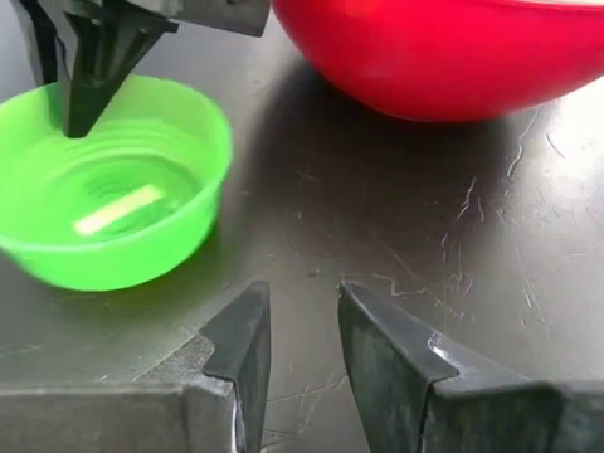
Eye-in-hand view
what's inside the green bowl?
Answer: A small pale, stick-shaped piece is lying in the green bowl.
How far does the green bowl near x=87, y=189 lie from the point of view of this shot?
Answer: roughly 20.1 cm
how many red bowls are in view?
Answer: There is one red bowl.
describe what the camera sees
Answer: A gripper's dark fingers are at the bottom edge over a scratched dark surface, with a green bowl held by another dark gripper at the left and part of a red bowl at the top right.
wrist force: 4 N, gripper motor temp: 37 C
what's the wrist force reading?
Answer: The wrist force reads 4 N.
